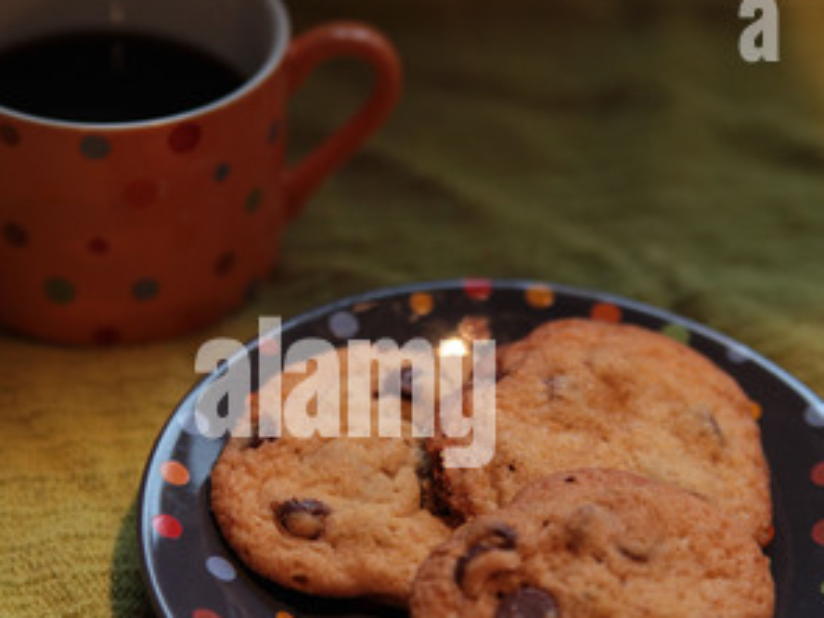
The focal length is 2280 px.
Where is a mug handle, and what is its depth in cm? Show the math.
Pixel: (363, 115)
Endpoints: (290, 218), (360, 23)
Span in the image = √((360 − 290)² + (218 − 23)²) = 207 px
Actual span ≈ 5.4 cm
Distance = focal length × actual span ÷ span in the image = 2280 × 5.4 ÷ 207 = 59.5 cm
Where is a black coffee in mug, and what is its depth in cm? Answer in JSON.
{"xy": [101, 76], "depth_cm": 57.9}
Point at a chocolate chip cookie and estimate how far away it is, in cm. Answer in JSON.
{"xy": [588, 611], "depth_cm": 46.8}
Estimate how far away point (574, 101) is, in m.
0.686
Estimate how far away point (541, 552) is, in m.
0.473
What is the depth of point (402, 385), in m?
0.529
